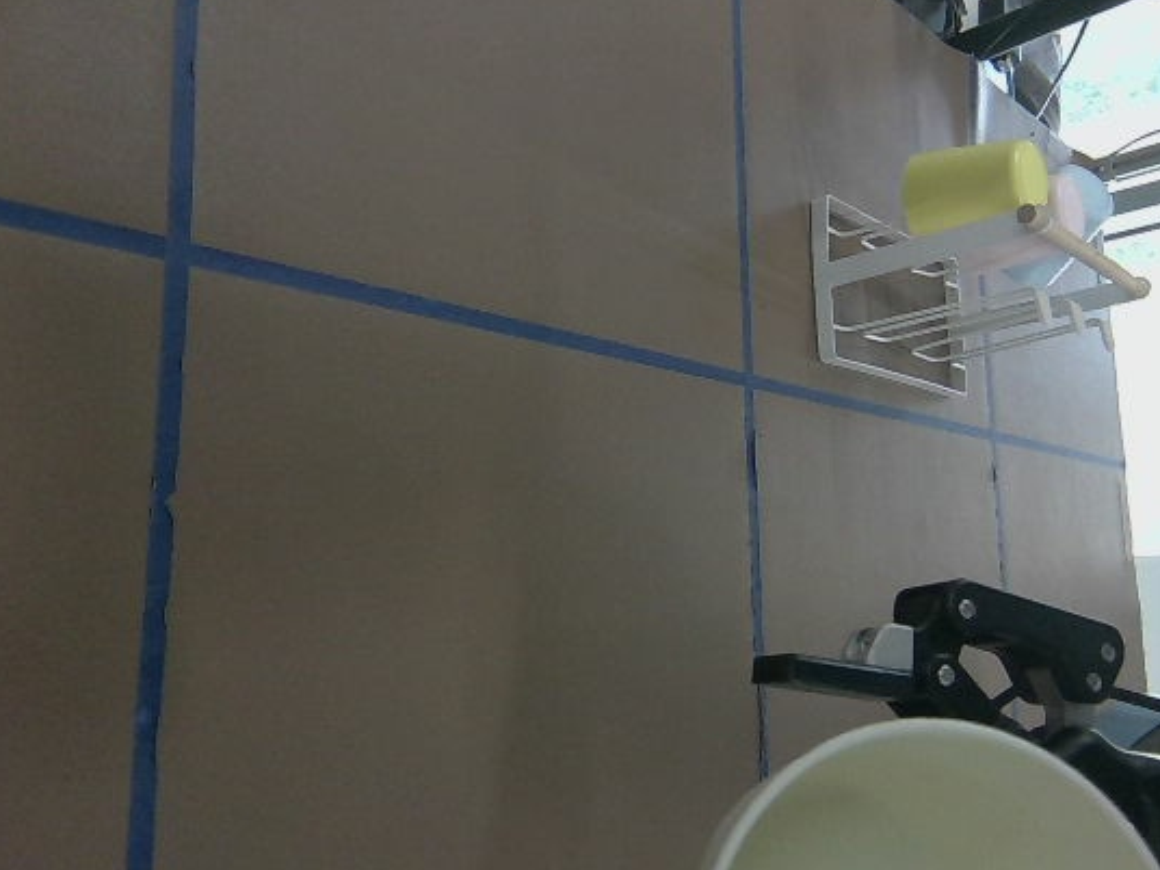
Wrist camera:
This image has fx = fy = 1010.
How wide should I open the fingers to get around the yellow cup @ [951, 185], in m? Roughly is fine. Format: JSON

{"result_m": 0.05}

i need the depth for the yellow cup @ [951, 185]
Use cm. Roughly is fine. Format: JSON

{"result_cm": 72}

